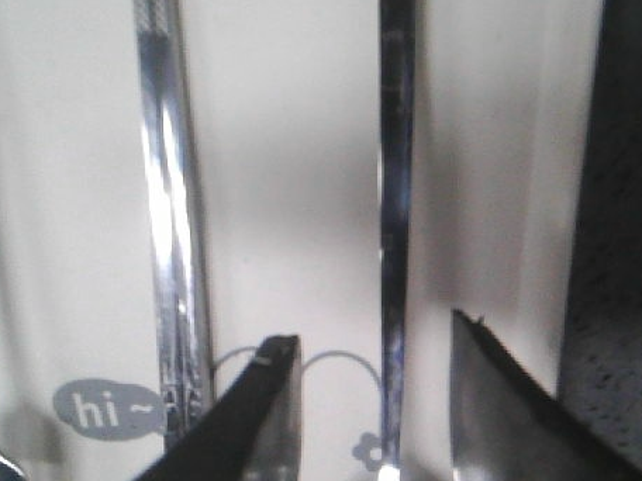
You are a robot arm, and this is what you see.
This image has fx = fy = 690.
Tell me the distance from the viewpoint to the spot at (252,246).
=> It's roughly 17 cm from the lens.
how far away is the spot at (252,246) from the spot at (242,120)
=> About 3 cm, straight-line.
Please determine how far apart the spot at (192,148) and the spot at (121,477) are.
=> Roughly 10 cm.
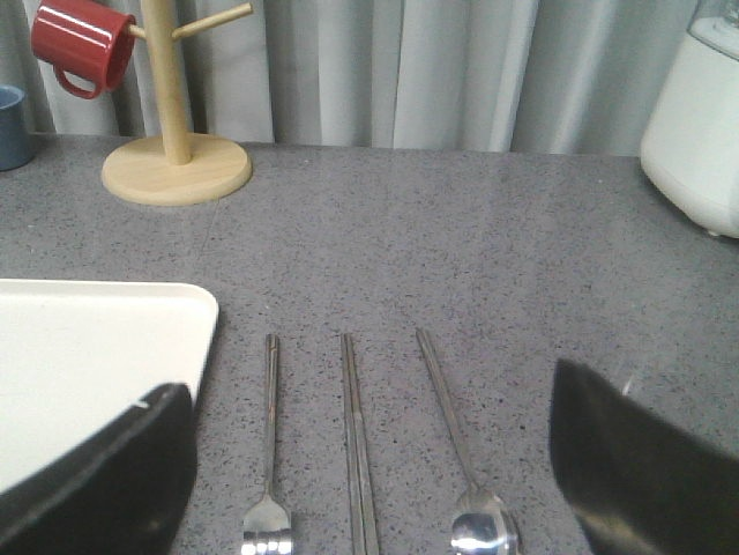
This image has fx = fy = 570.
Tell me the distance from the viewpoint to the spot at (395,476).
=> It's roughly 33 cm from the lens.
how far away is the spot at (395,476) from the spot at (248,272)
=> About 22 cm, straight-line.
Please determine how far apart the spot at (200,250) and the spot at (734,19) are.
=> Roughly 52 cm.
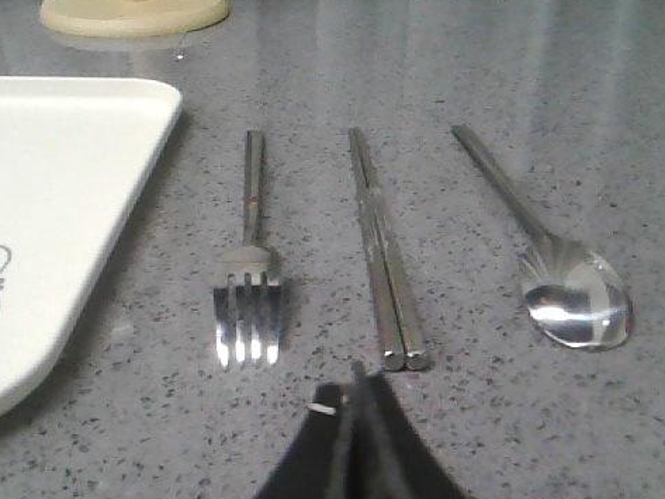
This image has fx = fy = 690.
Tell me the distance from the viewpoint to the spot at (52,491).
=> It's roughly 18 cm from the lens.
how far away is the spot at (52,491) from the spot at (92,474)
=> About 1 cm, straight-line.
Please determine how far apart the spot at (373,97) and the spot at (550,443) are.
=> Roughly 27 cm.
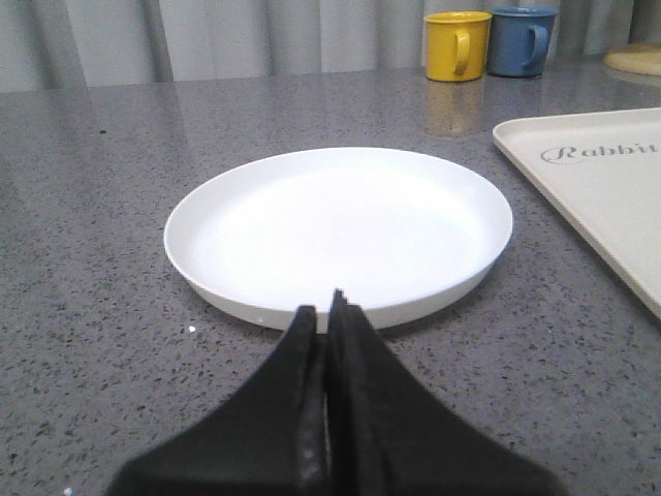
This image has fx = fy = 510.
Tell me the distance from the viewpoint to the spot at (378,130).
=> It's roughly 46 cm from the lens.
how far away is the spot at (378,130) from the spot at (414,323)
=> About 27 cm, straight-line.
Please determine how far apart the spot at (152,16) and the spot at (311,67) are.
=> Roughly 21 cm.
